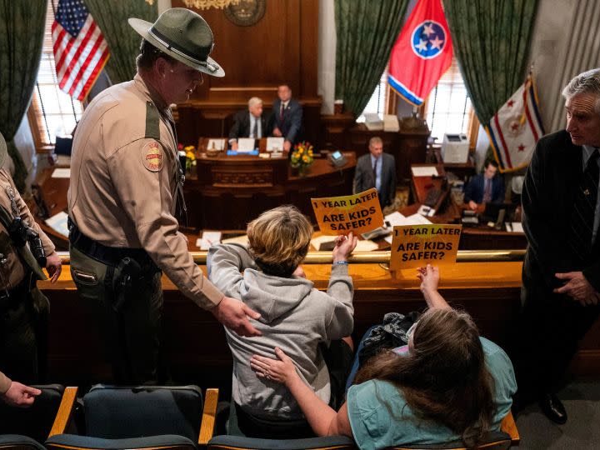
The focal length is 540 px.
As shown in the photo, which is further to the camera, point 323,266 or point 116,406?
point 323,266

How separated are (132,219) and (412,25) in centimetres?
679

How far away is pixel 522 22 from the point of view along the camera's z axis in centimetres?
718

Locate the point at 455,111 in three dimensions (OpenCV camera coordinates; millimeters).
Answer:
(2406, -1764, 8557)

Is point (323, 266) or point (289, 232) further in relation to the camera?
point (323, 266)

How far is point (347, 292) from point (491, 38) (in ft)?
21.1

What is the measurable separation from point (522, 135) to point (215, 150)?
12.9 feet

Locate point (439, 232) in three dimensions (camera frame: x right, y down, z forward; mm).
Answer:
(582, 30, 2301)

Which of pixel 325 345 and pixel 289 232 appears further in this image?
pixel 325 345

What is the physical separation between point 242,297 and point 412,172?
5.80 meters

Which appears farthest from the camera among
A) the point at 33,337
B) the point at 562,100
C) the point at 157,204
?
the point at 562,100

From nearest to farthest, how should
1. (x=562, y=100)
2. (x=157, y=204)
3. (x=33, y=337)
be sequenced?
(x=157, y=204), (x=33, y=337), (x=562, y=100)

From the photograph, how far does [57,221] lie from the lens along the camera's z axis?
16.9ft

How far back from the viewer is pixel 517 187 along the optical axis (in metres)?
6.76

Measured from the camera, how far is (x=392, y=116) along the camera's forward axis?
8.06 metres

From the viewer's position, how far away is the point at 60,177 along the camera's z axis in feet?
23.0

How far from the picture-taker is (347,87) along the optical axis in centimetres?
790

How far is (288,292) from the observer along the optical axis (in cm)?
184

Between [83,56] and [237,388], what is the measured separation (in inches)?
274

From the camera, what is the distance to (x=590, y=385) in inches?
109

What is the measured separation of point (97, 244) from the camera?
6.38 feet

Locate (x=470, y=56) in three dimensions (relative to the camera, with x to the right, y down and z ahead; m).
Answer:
(2.32, -2.30, 7.52)

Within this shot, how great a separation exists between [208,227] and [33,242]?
4.93m
